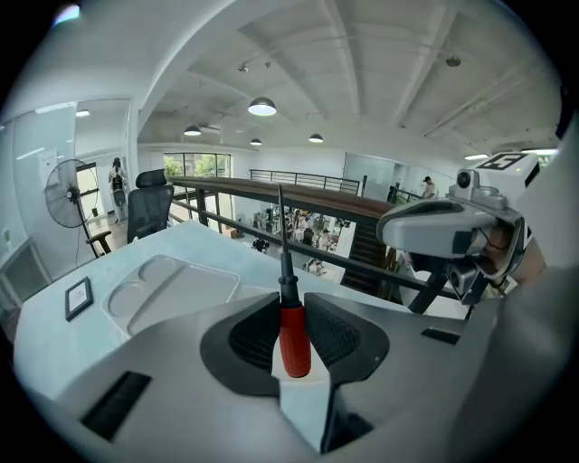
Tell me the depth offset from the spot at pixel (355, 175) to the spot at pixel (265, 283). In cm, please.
-551 centimetres.
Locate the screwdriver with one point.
(294, 340)
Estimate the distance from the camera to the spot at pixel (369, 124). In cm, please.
417 centimetres.
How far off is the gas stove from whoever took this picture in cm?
I'd need a view that shows the gas stove, and this one doesn't.
